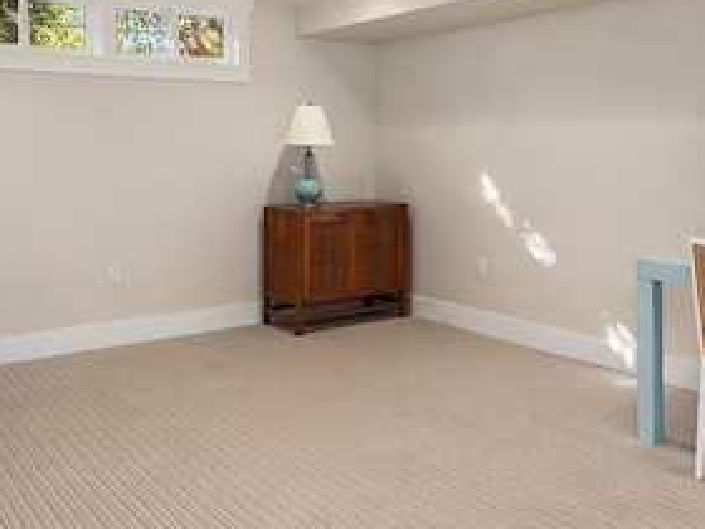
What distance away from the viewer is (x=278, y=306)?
5.97m

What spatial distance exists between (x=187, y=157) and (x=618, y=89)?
9.13 ft

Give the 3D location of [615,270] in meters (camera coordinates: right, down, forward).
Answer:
(1.47, 0.03, 4.64)

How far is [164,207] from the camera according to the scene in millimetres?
5518

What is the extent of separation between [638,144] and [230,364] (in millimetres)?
2602

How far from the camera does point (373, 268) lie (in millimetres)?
5844

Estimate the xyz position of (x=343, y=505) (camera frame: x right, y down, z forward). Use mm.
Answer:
(-24, 830, 3038)

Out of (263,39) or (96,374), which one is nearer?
(96,374)

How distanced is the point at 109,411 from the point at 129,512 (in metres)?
1.19

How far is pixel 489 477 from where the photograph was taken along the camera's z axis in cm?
325

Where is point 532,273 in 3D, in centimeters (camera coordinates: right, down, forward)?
(112, 4, 517)

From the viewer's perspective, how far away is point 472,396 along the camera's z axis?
13.9 ft

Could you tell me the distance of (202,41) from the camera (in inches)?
220

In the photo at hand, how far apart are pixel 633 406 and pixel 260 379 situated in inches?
76.1

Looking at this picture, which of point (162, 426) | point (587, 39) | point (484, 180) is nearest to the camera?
point (162, 426)

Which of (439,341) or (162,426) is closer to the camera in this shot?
(162,426)

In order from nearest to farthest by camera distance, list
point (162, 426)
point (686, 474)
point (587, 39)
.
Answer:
point (686, 474) < point (162, 426) < point (587, 39)

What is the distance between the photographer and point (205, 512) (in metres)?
3.02

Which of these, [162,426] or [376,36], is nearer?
[162,426]

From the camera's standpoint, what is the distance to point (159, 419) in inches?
158

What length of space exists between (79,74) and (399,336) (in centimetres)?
259

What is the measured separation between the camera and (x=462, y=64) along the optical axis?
5504 mm

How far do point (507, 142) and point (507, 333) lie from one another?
122 centimetres
